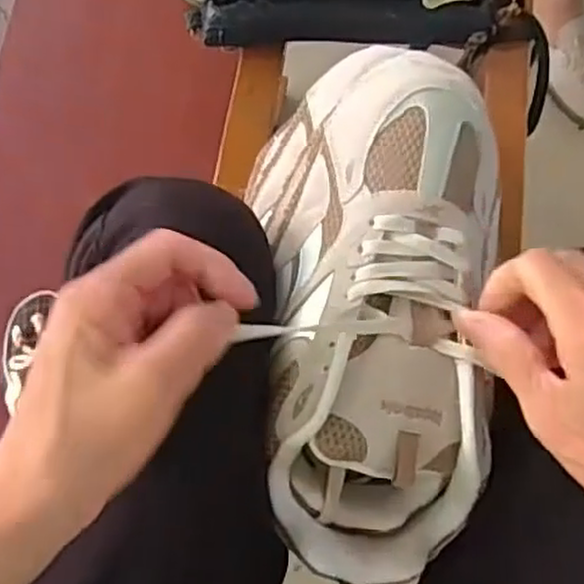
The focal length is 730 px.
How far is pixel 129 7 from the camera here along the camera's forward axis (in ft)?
2.844

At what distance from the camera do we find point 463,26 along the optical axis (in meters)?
0.519

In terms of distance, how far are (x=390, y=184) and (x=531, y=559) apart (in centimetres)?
19.7

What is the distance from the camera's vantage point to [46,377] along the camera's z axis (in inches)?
10.27

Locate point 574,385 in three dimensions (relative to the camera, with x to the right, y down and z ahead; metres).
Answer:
(0.113, 0.037, 0.294)

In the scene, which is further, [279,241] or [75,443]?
[279,241]

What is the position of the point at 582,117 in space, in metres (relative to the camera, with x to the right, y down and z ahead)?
(0.361, -0.219, 0.897)

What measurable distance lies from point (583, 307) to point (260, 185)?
0.757 feet

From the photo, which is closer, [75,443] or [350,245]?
[75,443]

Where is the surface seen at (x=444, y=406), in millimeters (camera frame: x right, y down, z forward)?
(72, 53, 348)

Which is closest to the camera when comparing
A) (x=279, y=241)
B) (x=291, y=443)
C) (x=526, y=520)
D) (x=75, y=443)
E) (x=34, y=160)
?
(x=75, y=443)

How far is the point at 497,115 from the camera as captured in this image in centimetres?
53.4

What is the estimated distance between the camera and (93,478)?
249mm

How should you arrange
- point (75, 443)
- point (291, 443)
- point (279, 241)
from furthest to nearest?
point (279, 241) > point (291, 443) > point (75, 443)

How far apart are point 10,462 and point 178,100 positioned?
0.732 m

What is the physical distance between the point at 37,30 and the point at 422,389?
70.4 centimetres

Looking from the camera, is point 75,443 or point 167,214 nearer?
point 75,443

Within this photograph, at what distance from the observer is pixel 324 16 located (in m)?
0.505

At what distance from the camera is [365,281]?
35.1 cm

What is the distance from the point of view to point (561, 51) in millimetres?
888

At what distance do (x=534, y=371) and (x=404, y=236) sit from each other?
92 millimetres

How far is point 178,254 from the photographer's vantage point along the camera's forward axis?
0.291 meters
